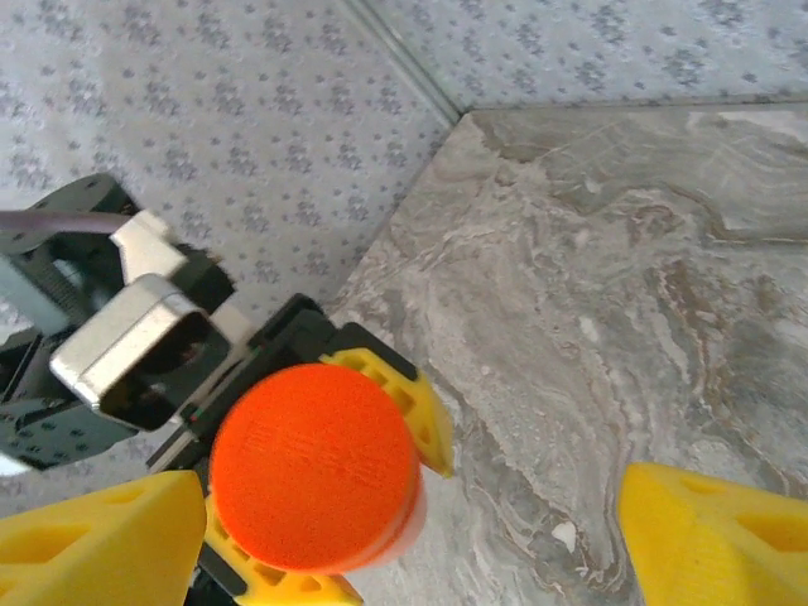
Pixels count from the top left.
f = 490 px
The Euclidean distance from the small white fleck at (x=564, y=533) to the orange cap at (x=316, y=472) measures thirty-three centimetres.
To fit around the orange cap, the fingers should spread five centimetres.
The estimated depth of the small white fleck at (x=564, y=533) from the camera is thirty-eight centimetres.
